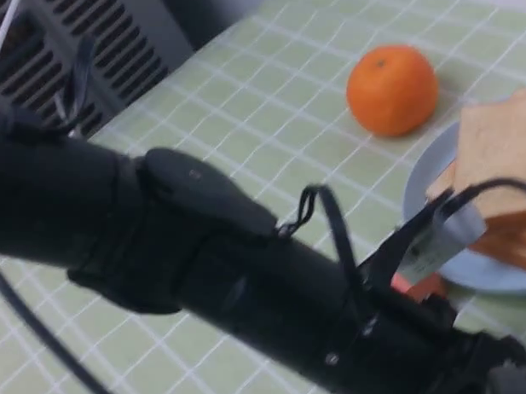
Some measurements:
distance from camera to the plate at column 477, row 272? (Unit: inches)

approximately 21.1 inches

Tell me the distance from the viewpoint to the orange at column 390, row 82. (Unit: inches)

approximately 24.6 inches

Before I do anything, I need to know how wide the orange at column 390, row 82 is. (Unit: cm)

approximately 7.5 centimetres

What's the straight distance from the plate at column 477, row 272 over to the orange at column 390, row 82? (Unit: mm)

approximately 182 millimetres

